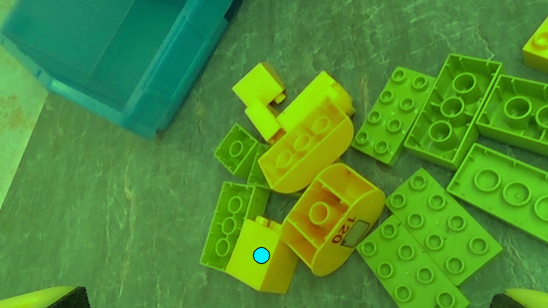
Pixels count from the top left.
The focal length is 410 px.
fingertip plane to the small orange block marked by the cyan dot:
140 mm
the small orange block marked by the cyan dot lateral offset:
18 mm left
